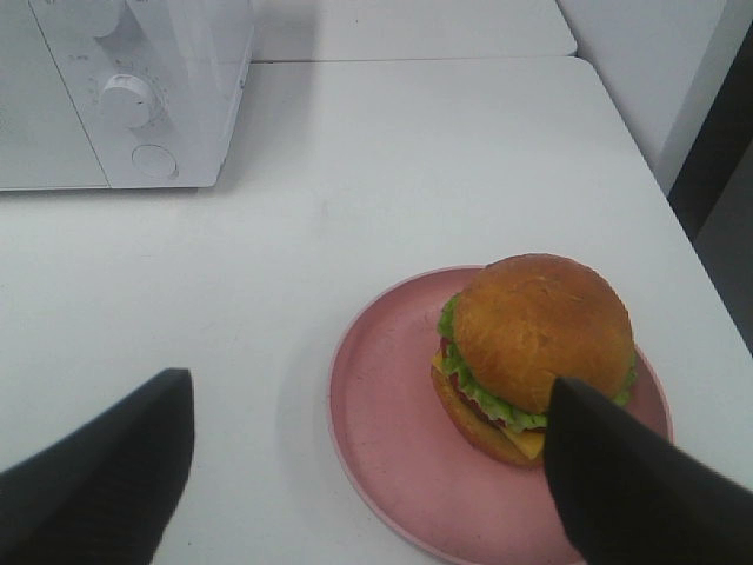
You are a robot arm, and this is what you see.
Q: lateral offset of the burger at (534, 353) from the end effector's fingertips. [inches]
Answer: Roughly 3.4 inches right for the burger at (534, 353).
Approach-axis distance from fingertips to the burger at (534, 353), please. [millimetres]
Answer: Roughly 167 millimetres ahead of the tips.
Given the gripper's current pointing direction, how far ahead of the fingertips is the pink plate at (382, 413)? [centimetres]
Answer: Close to 21.8 centimetres.
